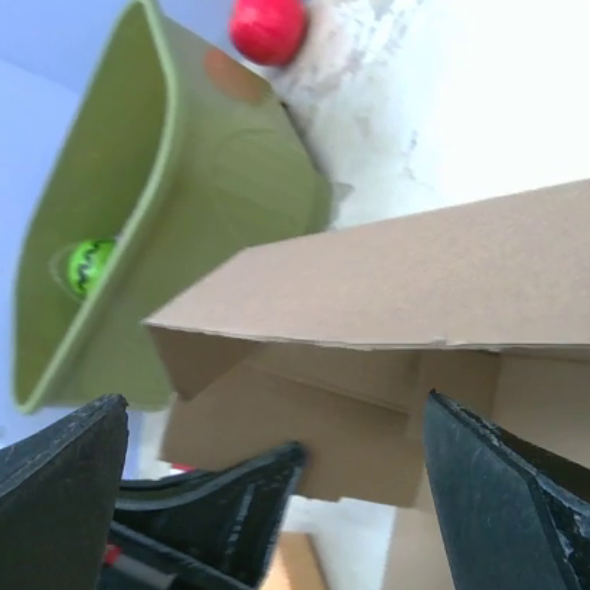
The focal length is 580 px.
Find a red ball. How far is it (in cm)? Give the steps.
Location: (270, 15)
Edges: (233, 12), (304, 36)
Size in pixels = sqrt((304 - 233)**2 + (36 - 12)**2) = 75 px
Physical size ~ 7.3 cm
Distance = focal length * physical size / size in pixels = 580 * 7.3 / 75 = 56.5 cm
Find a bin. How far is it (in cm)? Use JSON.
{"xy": [185, 165], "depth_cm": 39.4}
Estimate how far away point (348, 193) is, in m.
0.485
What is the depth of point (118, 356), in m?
0.504
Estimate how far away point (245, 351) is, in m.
0.287
